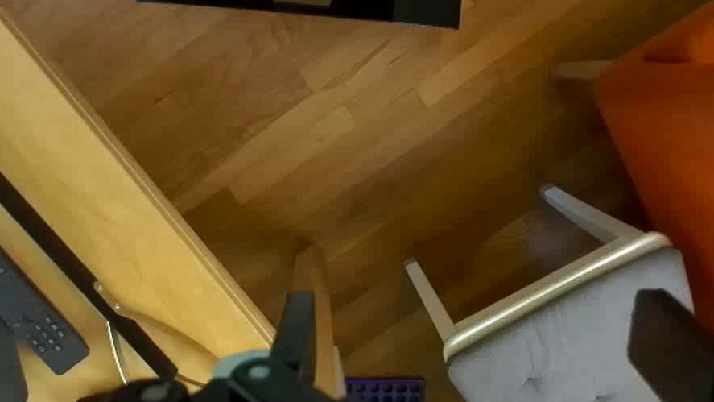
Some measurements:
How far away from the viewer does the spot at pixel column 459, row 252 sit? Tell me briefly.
It's roughly 4.7 feet from the lens.
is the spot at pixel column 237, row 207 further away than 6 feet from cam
no
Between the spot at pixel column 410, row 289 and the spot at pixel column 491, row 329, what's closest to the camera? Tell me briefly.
The closer one is the spot at pixel column 491, row 329.
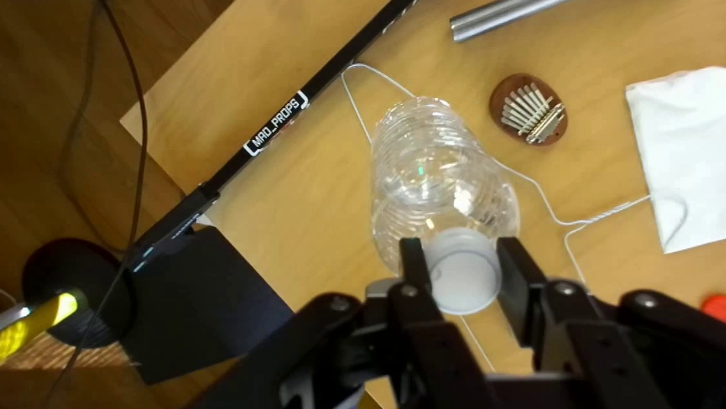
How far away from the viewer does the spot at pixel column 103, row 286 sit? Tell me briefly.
It's roughly 4.8 feet from the lens.
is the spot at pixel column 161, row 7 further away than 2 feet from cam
yes
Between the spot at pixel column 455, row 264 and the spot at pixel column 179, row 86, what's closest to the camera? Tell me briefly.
The closer one is the spot at pixel column 455, row 264.
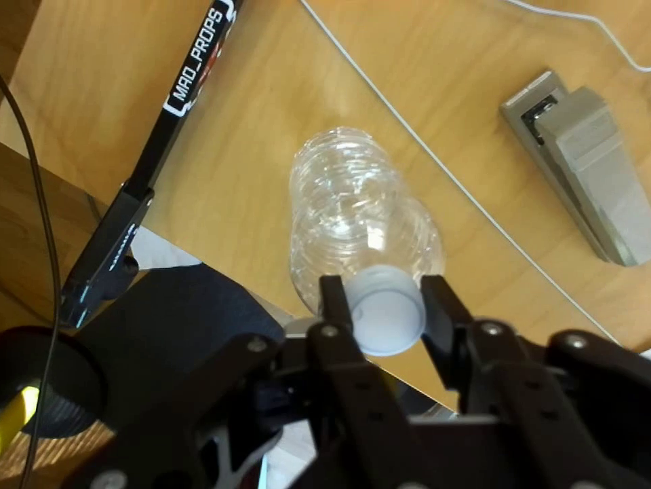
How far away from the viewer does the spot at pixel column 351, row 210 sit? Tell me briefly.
It's roughly 0.7 feet from the lens.
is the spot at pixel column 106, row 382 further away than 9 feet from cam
no
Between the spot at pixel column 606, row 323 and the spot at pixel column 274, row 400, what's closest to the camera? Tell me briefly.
The closer one is the spot at pixel column 274, row 400.
